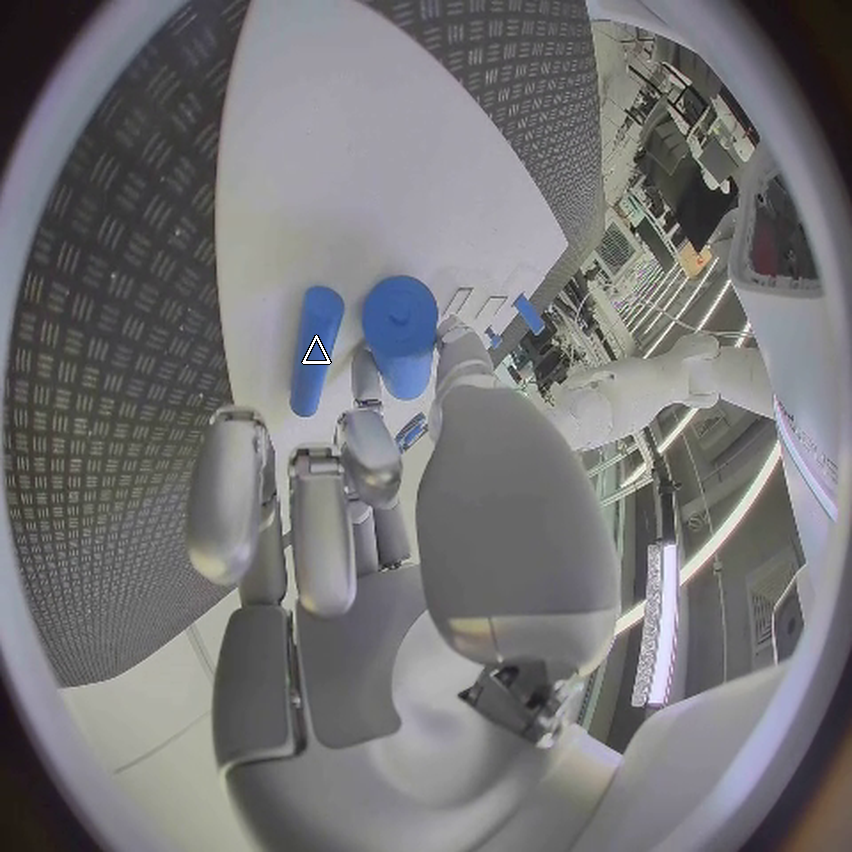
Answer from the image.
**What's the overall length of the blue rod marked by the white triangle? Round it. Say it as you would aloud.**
five centimetres

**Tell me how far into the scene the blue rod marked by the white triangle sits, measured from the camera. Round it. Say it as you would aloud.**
eight centimetres

